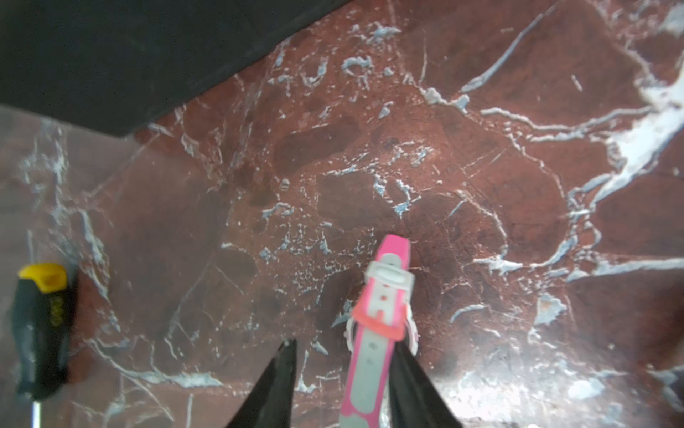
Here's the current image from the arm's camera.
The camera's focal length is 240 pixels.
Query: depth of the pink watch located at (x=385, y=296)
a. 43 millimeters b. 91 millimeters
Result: b
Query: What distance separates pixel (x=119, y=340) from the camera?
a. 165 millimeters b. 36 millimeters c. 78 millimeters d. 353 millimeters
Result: a
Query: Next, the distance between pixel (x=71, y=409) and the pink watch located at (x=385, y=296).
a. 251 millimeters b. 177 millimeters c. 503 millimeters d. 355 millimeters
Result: a
